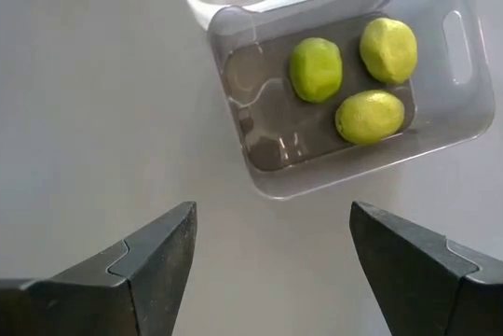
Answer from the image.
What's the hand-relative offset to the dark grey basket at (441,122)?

15.5 cm to the right / 0.1 cm up / 16.7 cm forward.

